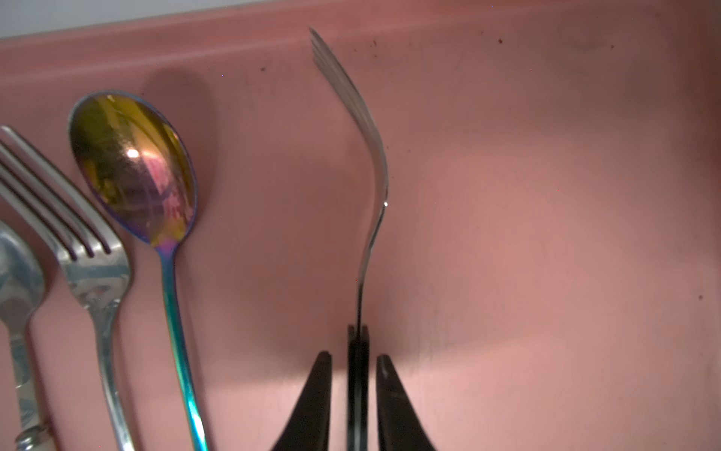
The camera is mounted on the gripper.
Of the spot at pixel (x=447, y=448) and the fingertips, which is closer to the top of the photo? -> the fingertips
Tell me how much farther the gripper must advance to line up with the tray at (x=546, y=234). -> 3.5 cm
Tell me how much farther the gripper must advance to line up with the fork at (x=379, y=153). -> 4.6 cm
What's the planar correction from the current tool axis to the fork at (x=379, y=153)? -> right by 1.0 cm and up by 6.3 cm
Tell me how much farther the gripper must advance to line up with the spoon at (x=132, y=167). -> 2.7 cm
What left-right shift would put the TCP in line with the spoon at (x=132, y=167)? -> left by 8.0 cm
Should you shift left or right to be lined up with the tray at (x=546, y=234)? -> right
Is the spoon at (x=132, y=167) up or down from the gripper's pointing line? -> up
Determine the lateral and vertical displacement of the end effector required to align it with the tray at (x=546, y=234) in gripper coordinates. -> right by 8.4 cm and up by 3.3 cm
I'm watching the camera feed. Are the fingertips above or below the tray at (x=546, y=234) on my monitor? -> below
